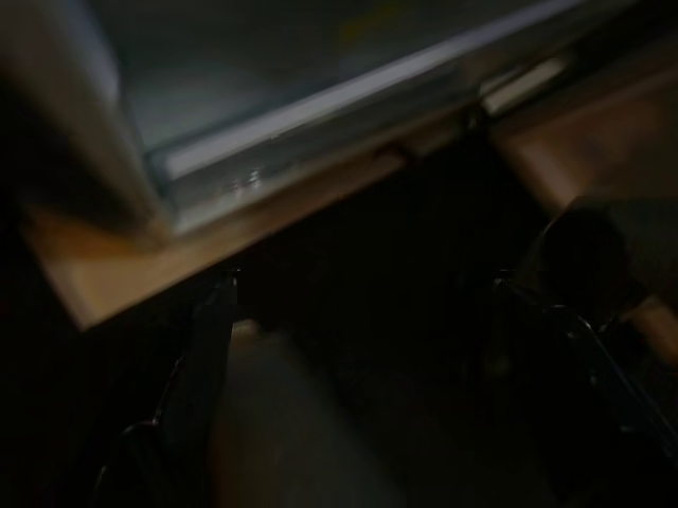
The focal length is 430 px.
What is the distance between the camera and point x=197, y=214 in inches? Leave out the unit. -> 18.9
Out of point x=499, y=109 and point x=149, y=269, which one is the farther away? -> point x=499, y=109
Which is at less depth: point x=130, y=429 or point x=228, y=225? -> point x=130, y=429
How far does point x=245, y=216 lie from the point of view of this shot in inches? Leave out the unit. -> 23.5
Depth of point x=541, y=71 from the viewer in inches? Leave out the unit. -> 21.1
